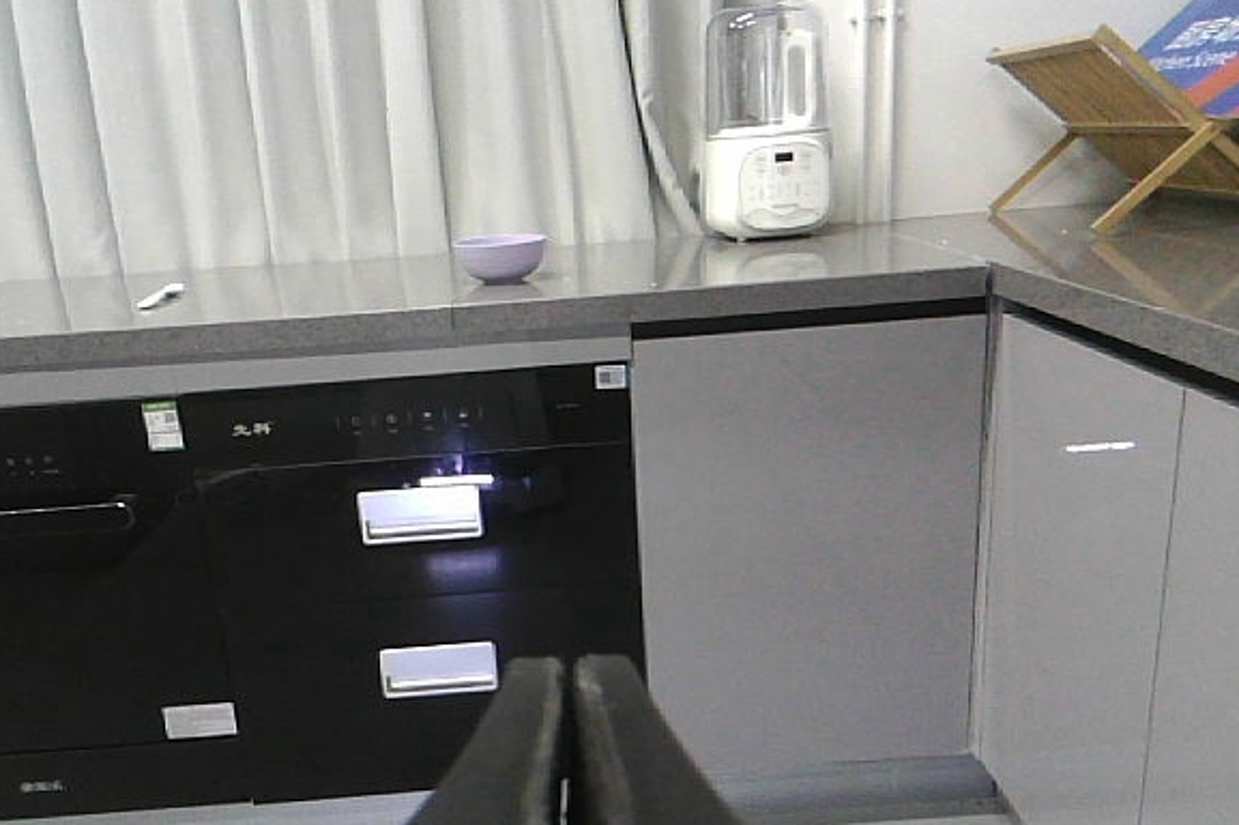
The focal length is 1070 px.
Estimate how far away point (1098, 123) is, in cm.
168.2
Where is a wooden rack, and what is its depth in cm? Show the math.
Location: (1111, 99)
Opposite edges: (1094, 32), (1130, 211)
Apparent span = √((1130 − 1094)² + (211 − 32)²) = 183 px
True span ≈ 24.2 cm
Distance = focal length × true span / apparent span = 1070 × 24.2 / 183 = 141.5 cm
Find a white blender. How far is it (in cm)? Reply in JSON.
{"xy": [767, 157], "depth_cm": 170.9}
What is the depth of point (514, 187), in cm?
192.8
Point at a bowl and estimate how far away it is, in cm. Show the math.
Location: (494, 256)
Opposite edges: (460, 258), (542, 258)
Apparent span = 542 − 460 = 82 px
True span ≈ 11.3 cm
Distance = focal length × true span / apparent span = 1070 × 11.3 / 82 = 147.5 cm
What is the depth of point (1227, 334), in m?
0.899
